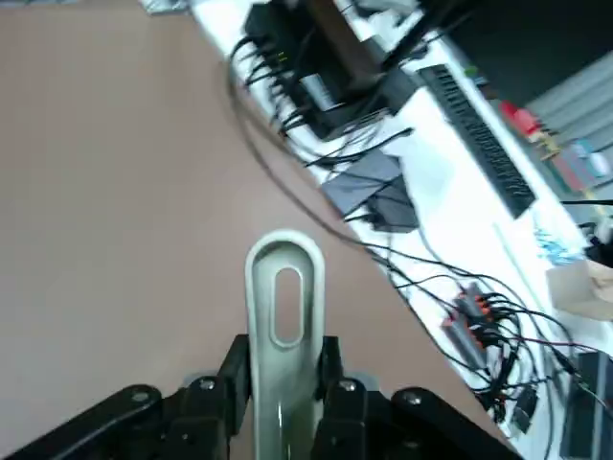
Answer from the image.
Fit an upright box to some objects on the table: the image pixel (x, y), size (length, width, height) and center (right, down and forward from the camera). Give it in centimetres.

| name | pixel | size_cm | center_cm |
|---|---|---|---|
| black electronic device | [351, 188] | [13.0, 6.7, 5.6] | [9.5, -8.4, 64.9] |
| black electronic device | [391, 209] | [9.4, 8.8, 3.6] | [15.4, -3.2, 67.1] |

